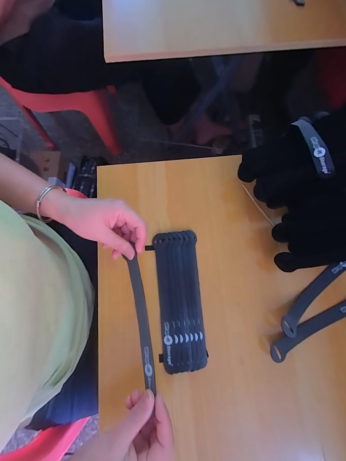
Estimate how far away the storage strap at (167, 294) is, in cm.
30.9
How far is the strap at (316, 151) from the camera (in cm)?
30.3
